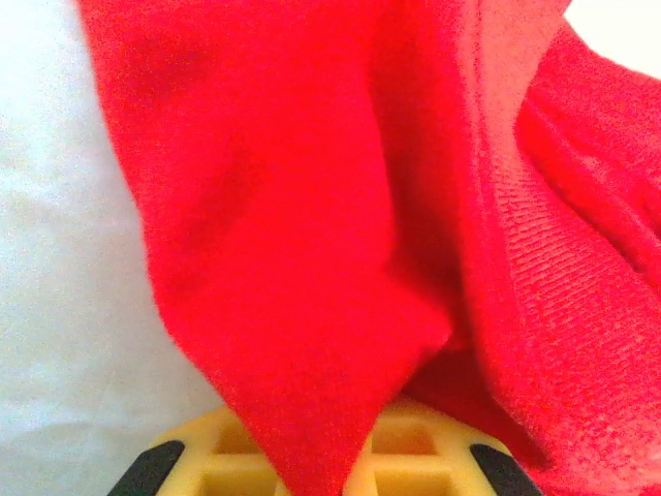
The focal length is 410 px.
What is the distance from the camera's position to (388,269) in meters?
0.07

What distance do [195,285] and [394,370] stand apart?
35mm

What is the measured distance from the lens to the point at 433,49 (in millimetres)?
65

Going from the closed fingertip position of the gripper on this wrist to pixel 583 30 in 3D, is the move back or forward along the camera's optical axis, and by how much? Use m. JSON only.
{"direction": "forward", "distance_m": 0.024}

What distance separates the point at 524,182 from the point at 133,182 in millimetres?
74

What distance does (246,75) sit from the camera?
67 millimetres

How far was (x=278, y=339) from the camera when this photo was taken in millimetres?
64

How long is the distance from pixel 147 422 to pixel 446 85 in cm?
8.2

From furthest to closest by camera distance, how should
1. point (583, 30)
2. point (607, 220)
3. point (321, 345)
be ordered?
point (583, 30)
point (607, 220)
point (321, 345)

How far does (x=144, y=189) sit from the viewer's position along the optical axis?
0.07 meters

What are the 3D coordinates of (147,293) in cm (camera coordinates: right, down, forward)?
(-3.2, 0.8, 7.4)

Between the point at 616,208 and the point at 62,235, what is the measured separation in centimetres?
11.3

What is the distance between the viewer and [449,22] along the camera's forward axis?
0.06 metres

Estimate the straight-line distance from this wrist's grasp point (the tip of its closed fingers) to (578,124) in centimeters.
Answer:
9.3

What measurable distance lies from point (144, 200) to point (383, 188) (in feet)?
0.13

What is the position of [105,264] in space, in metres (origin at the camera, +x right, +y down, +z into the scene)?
(-0.038, 0.002, 0.070)

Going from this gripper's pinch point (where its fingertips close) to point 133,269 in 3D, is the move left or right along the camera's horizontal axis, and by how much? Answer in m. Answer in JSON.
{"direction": "left", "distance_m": 0.035}

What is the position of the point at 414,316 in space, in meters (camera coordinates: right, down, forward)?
(0.015, 0.011, 0.067)

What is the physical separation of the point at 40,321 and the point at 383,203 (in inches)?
2.39

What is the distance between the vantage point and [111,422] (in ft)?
0.25

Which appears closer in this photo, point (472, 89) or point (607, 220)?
point (472, 89)

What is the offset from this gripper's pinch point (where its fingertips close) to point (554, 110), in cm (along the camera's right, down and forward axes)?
(5.7, -7.0, 0.8)

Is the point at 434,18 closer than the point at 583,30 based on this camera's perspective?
Yes

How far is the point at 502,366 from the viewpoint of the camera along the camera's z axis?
0.07m

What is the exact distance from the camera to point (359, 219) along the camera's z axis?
0.224 feet

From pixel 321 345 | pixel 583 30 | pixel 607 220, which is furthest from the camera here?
pixel 583 30

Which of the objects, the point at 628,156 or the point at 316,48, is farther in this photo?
the point at 628,156
